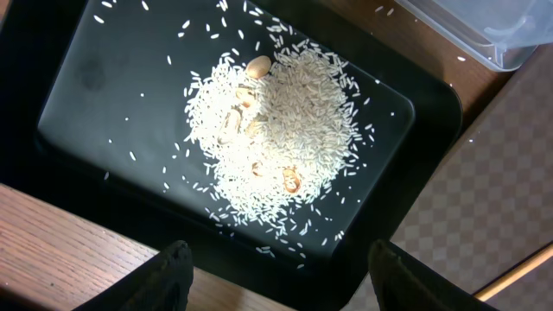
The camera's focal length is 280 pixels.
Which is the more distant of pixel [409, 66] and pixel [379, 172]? pixel [379, 172]
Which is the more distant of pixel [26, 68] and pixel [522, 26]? pixel [522, 26]
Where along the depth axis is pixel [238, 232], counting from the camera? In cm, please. 22.9
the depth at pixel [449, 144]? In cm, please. 18.6
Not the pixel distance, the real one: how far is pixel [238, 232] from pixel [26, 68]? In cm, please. 18.2
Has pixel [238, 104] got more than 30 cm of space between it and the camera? No.
